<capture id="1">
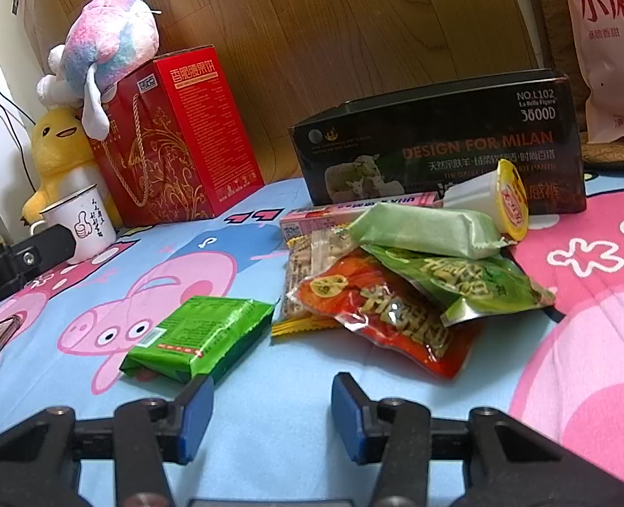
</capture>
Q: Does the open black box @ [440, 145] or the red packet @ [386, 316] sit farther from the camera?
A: open black box
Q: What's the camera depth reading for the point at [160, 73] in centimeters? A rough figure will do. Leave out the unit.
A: 41
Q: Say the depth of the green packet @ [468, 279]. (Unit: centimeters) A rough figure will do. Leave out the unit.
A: 17
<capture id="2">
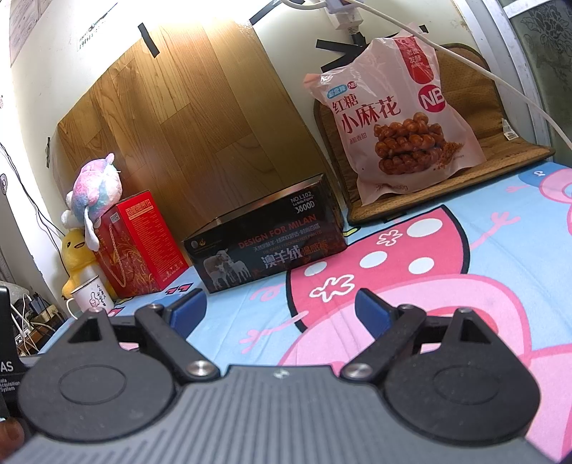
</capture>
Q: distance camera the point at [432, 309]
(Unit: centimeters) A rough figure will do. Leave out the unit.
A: 15
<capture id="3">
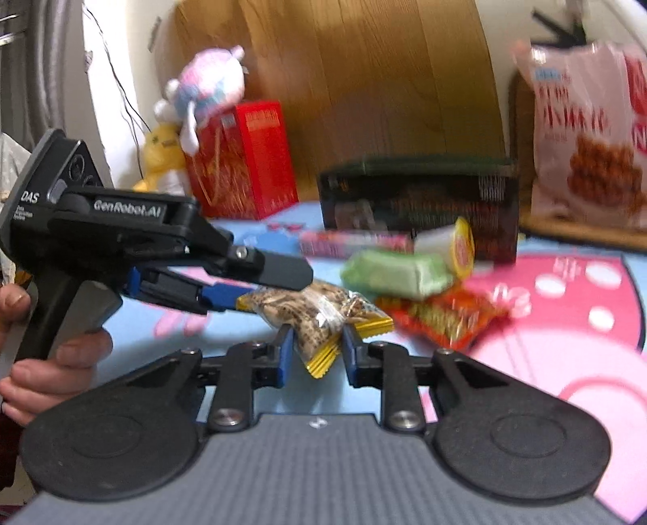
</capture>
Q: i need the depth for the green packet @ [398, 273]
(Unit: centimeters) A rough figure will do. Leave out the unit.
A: 20
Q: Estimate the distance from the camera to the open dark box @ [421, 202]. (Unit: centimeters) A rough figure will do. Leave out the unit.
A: 26
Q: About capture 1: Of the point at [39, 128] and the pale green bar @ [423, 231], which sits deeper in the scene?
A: point at [39, 128]
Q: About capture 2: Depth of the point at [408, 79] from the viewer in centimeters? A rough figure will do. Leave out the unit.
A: 31
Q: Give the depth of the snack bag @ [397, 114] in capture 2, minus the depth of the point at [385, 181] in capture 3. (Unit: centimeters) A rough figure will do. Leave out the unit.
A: 6
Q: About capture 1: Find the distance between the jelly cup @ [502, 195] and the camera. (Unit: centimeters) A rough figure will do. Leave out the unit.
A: 22
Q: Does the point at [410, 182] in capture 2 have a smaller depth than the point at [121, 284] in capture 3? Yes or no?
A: No
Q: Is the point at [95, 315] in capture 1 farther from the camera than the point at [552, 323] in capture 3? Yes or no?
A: Yes
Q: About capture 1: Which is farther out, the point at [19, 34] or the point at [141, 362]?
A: point at [19, 34]
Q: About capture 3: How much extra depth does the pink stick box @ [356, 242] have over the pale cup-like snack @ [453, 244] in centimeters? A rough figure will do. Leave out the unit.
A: 7
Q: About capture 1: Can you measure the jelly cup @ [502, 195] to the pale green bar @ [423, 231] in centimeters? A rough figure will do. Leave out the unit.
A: 6
